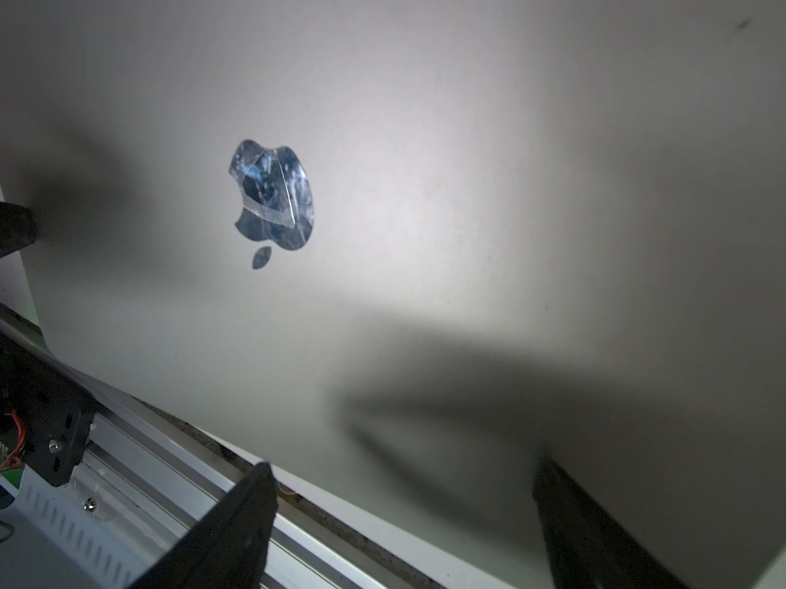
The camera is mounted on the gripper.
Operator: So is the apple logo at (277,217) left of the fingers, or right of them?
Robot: Left.
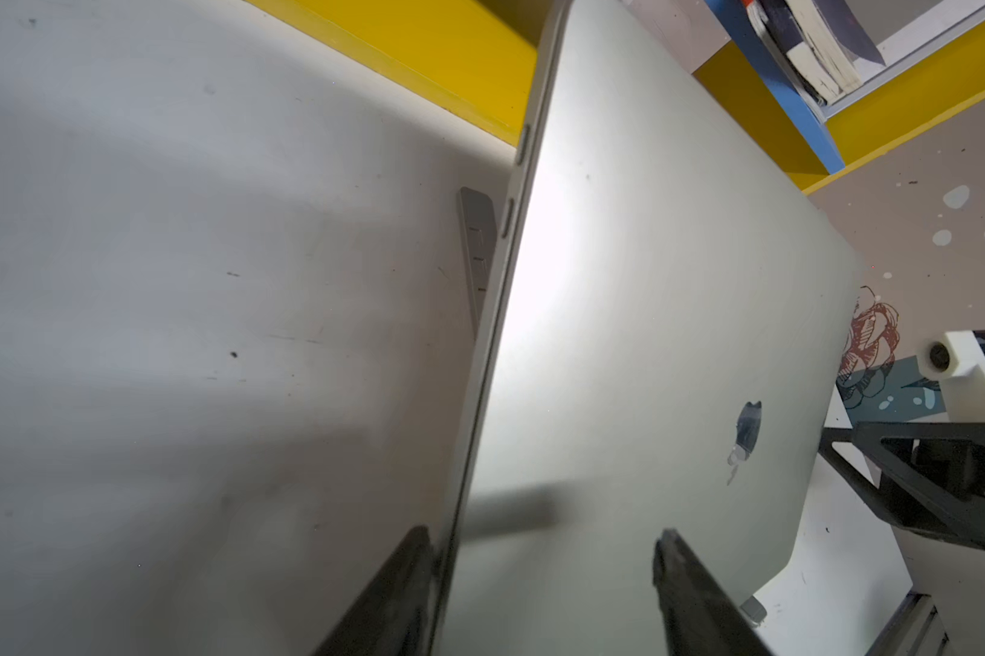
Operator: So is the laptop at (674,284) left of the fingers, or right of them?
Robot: Right.
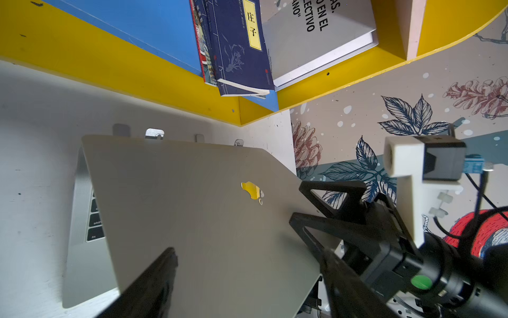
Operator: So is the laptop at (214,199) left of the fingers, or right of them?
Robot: Left.
